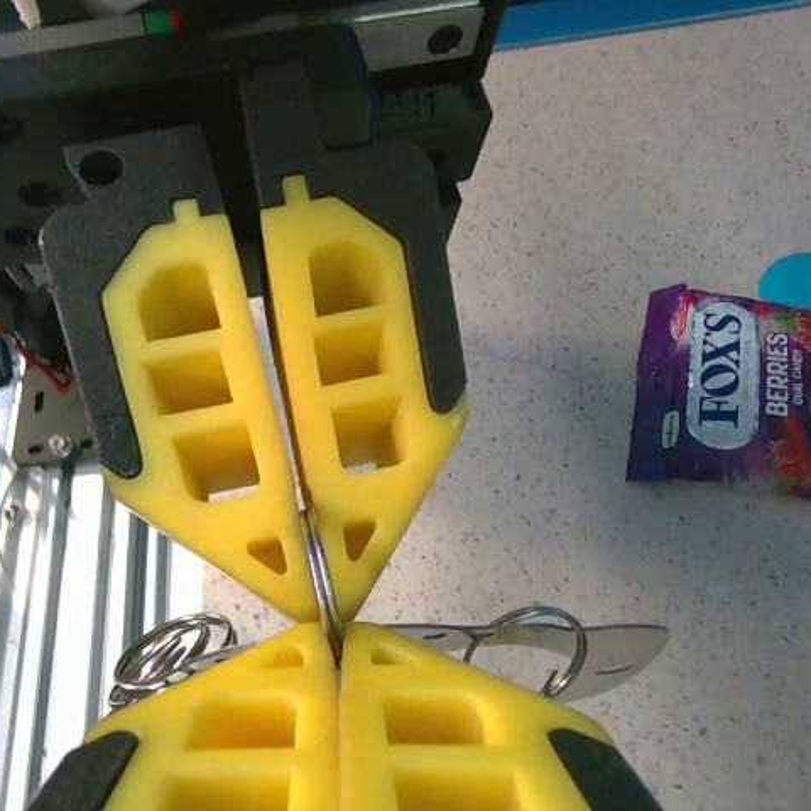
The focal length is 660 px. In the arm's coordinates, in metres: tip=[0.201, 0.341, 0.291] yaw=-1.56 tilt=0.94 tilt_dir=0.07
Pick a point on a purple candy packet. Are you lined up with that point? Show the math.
Purple candy packet: pixel (751, 387)
Spot straight below the gripper: (379, 726)
Gap right in the picture ≈ 0.215 m
Gap up in the picture ≈ 0.169 m
Picture right, in the arm's axes = (cos(yaw), sin(yaw)) = (cos(-1.56), sin(-1.56)) = (0.011, -1.000)
Picture up, in the arm's axes = (-sin(yaw), cos(yaw)) = (1.000, 0.011)
Move = gap right × picture right + gap up × picture up = 0.215 × (0.011, -1.000) + 0.169 × (1.000, 0.011) = (0.171, -0.213) m
New position = tip + move = (0.201, 0.341) + (0.171, -0.213) = (0.372, 0.128) m
Length of the move = √(0.171² + (-0.213)²) = 0.273 m
Lined up (within 0.02 m)? 0.273 ≥ 0.02, so no
